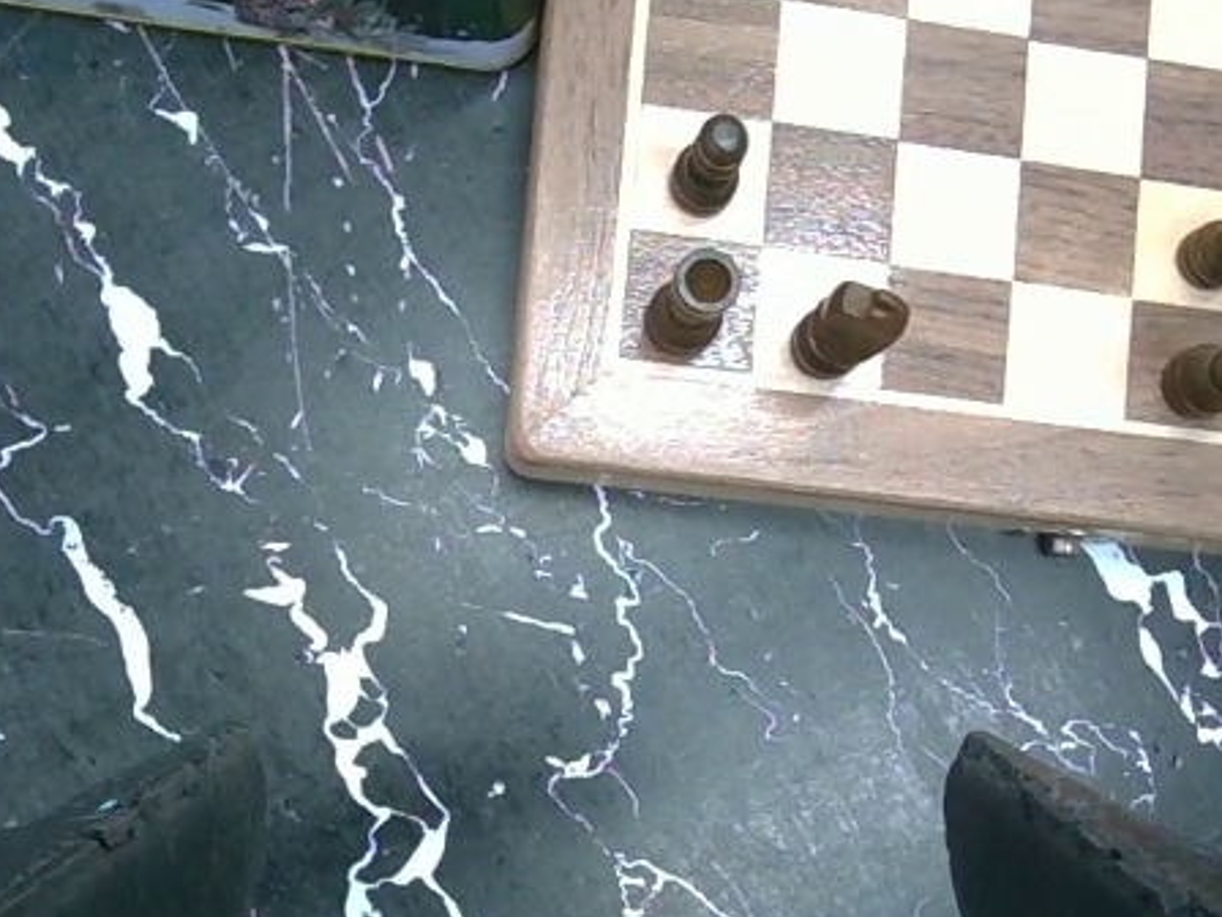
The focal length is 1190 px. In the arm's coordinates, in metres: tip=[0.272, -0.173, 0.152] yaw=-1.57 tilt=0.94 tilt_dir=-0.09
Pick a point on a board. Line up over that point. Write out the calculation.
Board: pixel (1013, 105)
Spot straight below the gripper: (531, 721)
Gap right in the image ~ 0.111 m
Gap up in the image ~ 0.147 m
Image right, in the arm's axes = (cos(yaw), sin(yaw)) = (cos(-1.57), sin(-1.57)) = (0.001, -1.000)
Image up, in the arm's axes = (-sin(yaw), cos(yaw)) = (1.000, 0.001)
Move = gap right * image right + gap up * image up = 0.111 * (0.001, -1.000) + 0.147 * (1.000, 0.001) = (0.147, -0.111) m
Target = tip + move = (0.272, -0.173) + (0.147, -0.111) = (0.419, -0.284) m
Distance to move = sqrt(0.147**2 + (-0.111)**2) = 0.184 m
Lined up to begin with (within 0.02 m)? 0.184 >= 0.02, so no
